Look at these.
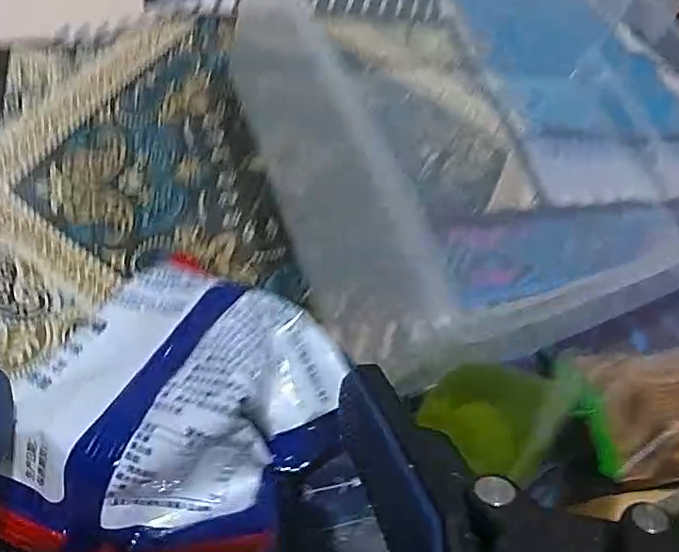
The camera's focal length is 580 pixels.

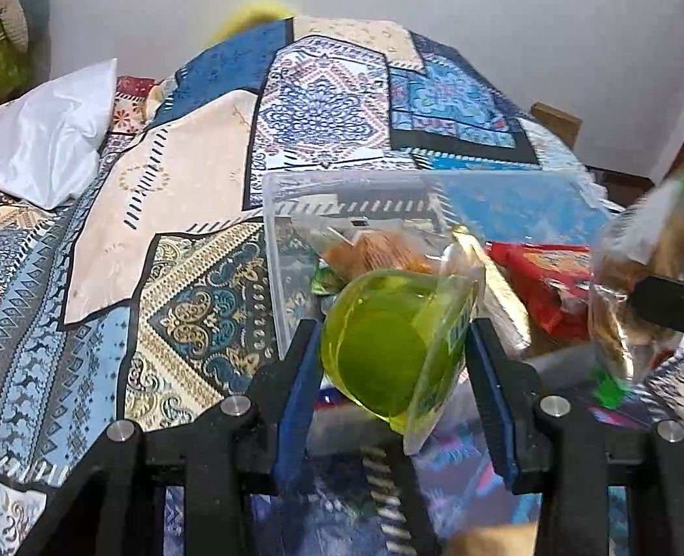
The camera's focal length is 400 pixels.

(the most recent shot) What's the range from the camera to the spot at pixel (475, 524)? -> 17.4 cm
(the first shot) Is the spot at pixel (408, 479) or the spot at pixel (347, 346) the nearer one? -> the spot at pixel (408, 479)
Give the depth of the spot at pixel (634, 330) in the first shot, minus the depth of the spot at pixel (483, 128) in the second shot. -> -28.0 cm
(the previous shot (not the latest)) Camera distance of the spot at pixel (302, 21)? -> 15.3 cm
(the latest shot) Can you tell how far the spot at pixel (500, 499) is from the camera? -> 18.3 cm
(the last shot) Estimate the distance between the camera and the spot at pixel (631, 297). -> 12.3 cm
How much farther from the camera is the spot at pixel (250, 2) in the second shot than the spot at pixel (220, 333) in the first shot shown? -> 95.2 cm
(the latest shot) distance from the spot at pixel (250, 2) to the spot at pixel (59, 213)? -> 98.0 cm
